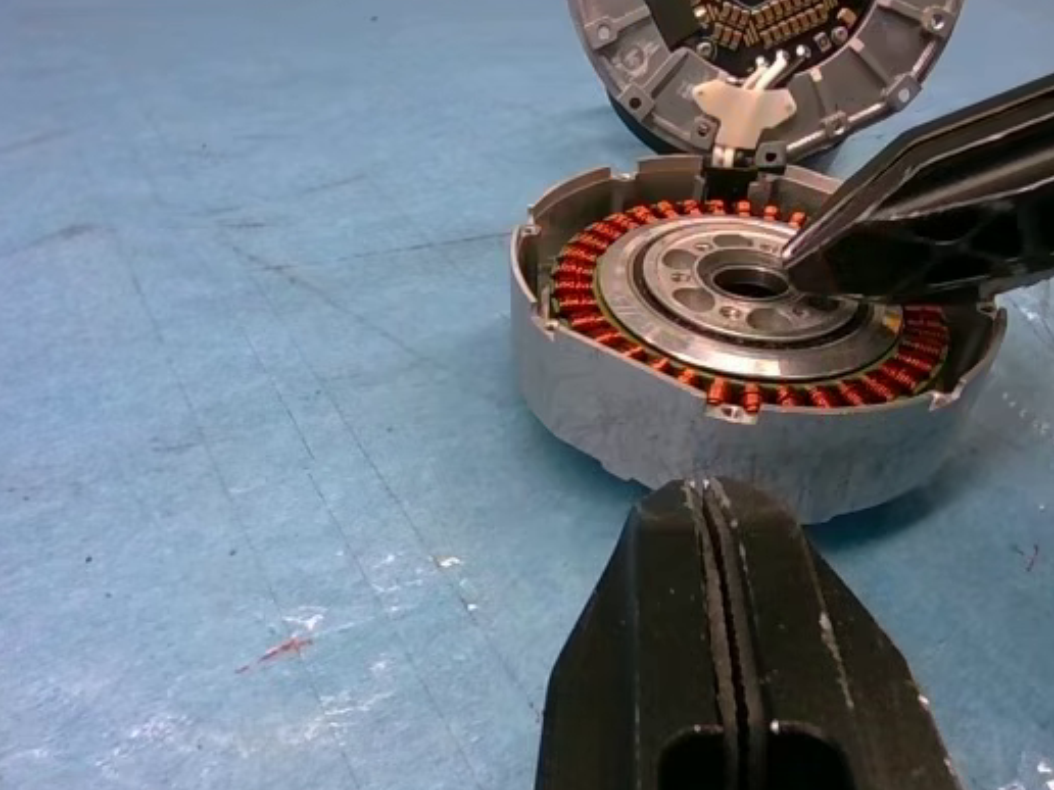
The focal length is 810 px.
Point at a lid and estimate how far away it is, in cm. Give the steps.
Position in the image: (754, 33)
Edges: (581, 34), (948, 34)
Apparent span = 948 - 581 = 367 px
True span ≈ 8.1 cm
Distance = focal length · true span / apparent span = 810 · 8.1 / 367 = 17.9 cm
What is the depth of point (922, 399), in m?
0.12
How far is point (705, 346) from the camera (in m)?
0.14
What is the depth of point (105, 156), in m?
0.23
